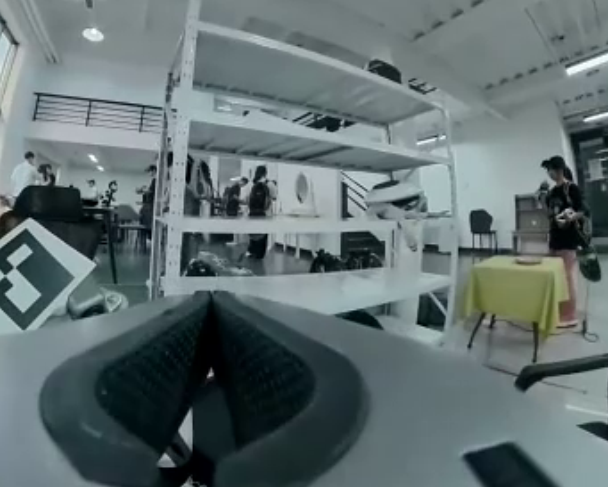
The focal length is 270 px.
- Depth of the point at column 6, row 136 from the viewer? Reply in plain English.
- Looks like 2.95 metres.
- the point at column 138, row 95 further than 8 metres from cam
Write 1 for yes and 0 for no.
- 0
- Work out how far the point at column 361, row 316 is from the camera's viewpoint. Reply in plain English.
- It's 2.01 metres away.
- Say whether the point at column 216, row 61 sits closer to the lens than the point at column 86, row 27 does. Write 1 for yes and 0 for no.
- 1
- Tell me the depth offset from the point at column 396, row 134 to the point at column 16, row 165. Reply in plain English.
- About 1.16 metres.
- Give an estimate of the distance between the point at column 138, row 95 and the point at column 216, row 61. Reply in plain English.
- Just about 6.07 metres.
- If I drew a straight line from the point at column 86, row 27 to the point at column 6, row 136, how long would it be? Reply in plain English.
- roughly 3.08 metres
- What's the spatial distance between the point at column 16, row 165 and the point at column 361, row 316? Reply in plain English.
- About 7.07 metres apart.
